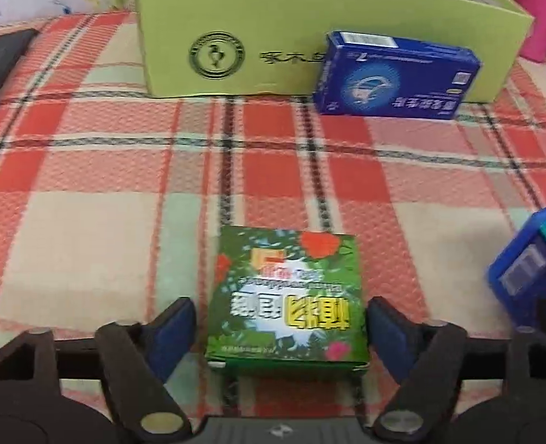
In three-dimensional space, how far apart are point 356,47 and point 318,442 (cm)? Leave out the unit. 21.5
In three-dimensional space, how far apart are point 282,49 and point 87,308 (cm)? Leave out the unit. 18.7
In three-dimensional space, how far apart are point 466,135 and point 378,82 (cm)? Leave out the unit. 8.5
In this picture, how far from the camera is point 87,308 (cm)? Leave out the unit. 16.4
